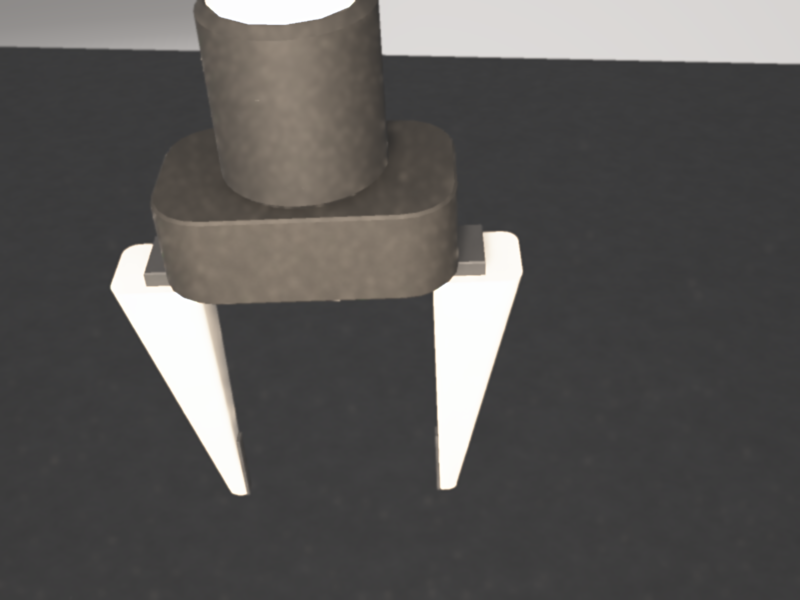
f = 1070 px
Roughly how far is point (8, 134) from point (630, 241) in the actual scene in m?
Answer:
about 2.18 metres
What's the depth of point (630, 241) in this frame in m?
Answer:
about 2.97 metres
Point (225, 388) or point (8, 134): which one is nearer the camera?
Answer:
point (225, 388)
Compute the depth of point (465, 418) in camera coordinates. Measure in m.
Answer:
about 0.41 metres
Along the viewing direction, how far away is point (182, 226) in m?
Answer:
about 0.33 metres
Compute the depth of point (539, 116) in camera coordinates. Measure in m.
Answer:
about 3.85 metres
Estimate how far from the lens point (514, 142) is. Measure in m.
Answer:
about 3.63 metres
